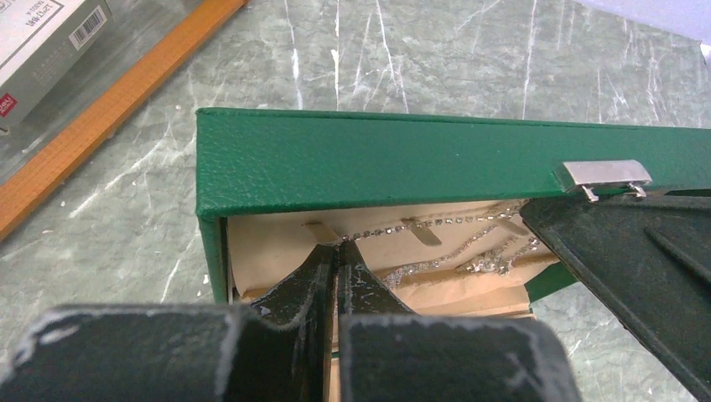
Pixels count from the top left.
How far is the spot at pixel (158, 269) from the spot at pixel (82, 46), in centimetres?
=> 16.8 cm
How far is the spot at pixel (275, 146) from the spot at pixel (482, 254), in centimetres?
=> 15.5 cm
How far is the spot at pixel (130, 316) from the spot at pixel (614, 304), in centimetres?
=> 12.5 cm
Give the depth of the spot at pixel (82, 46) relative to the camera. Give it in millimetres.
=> 254 mm
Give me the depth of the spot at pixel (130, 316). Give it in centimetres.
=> 3.4 cm
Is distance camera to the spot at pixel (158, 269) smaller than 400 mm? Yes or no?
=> Yes
